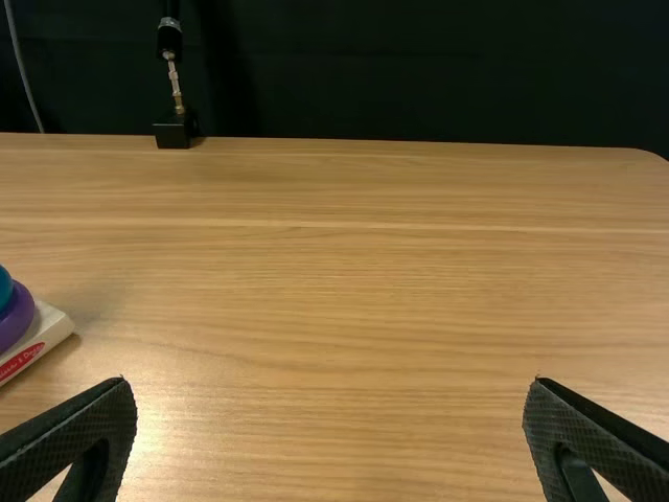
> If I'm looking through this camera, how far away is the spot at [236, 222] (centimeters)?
41.7 cm
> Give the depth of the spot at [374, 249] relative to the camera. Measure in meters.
0.384 m
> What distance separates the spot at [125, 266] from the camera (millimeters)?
358 mm
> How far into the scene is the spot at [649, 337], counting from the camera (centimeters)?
30.2 cm
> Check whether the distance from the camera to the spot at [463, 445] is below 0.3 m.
yes
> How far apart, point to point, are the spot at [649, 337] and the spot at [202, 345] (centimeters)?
33.1 cm
